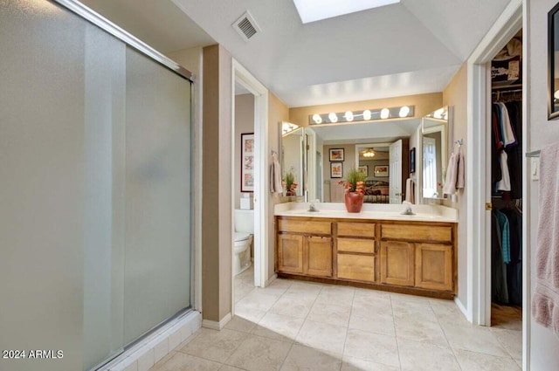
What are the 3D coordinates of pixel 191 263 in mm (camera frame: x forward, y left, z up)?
(1957, 680, -603)

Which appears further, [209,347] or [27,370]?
[209,347]

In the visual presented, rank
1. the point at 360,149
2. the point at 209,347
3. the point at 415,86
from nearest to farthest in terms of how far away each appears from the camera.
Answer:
the point at 209,347 → the point at 415,86 → the point at 360,149

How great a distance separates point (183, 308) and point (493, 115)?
301cm

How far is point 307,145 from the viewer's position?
342 centimetres

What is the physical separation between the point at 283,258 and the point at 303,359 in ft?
4.67

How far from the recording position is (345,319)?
2102 mm

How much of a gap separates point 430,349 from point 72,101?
253 cm

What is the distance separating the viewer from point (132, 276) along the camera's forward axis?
58.4 inches

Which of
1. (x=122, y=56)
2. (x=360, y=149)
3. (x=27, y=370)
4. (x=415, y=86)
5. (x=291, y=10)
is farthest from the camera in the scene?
(x=360, y=149)

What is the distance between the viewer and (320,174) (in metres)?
3.39

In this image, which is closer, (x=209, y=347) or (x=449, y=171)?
(x=209, y=347)

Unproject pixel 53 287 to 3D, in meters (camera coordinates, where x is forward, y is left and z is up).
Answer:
(1.09, 0.98, -0.44)

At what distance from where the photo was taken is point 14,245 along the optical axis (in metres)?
0.97

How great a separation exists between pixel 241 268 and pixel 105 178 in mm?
2365

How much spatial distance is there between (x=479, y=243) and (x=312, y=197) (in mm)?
1844

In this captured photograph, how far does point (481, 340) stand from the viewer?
5.95 feet

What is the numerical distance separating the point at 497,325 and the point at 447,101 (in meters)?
2.09

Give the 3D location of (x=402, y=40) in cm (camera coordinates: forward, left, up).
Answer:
(214, -104, 123)

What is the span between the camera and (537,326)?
4.16ft

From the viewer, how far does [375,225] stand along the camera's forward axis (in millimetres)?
2660

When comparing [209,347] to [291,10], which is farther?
[291,10]

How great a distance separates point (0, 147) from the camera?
0.94 metres
